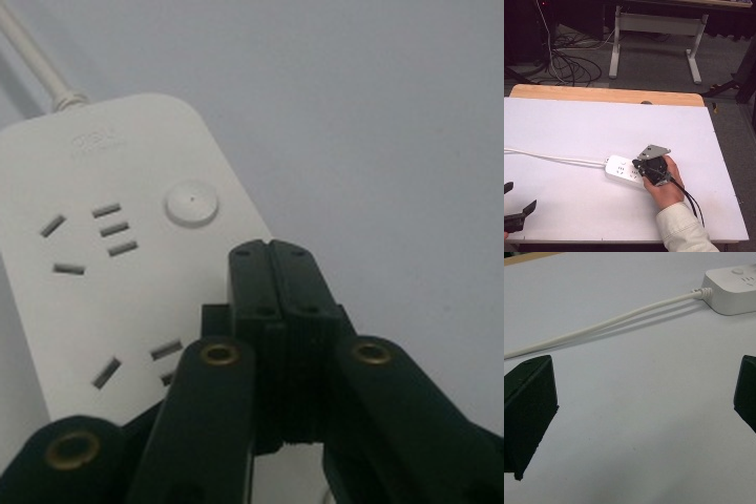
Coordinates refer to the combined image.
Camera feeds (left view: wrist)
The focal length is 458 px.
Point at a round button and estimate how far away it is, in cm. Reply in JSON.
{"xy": [192, 200], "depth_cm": 12.5}
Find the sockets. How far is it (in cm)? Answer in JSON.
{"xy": [87, 240], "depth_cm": 11.8}
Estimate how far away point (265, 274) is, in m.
0.088
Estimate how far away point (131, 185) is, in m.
0.128
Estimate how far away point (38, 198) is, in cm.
12.2
